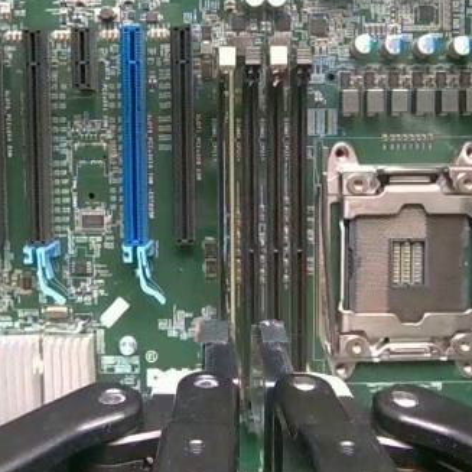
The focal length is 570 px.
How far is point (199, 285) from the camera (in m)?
0.25
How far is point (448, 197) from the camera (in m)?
0.24
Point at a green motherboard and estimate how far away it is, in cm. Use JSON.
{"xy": [260, 78], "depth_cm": 23.9}
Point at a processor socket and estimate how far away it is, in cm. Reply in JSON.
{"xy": [404, 233], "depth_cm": 24.3}
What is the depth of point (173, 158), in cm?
24.2
